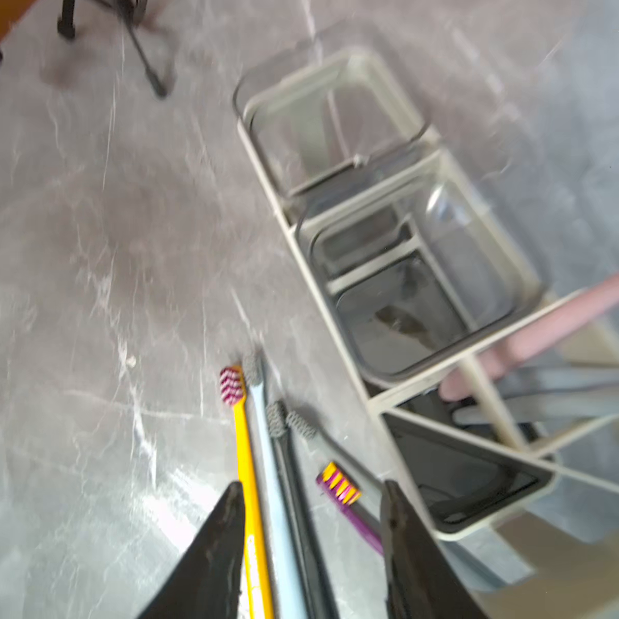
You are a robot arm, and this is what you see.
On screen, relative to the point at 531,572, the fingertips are higher.
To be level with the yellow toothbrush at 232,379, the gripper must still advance 0.12 m.
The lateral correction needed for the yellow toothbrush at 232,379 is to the left.
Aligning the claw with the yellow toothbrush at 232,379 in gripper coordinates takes 0.05 m left and 0.06 m down.
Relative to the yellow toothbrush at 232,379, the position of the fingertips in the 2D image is lower.
